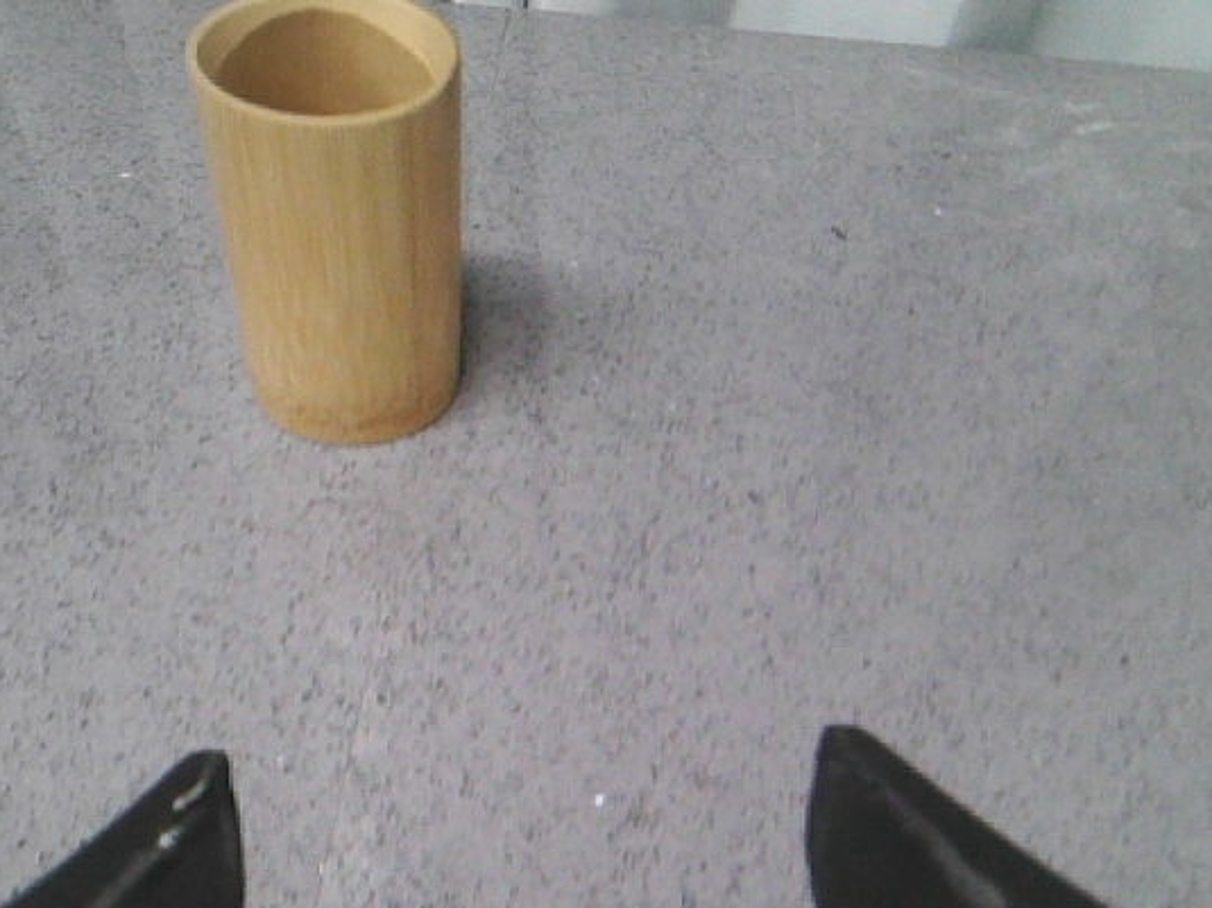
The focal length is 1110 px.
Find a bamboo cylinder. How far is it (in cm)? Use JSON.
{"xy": [325, 96], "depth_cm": 36.3}
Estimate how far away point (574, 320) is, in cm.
45.6
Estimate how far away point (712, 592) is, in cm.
36.7
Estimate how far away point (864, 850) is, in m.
0.099
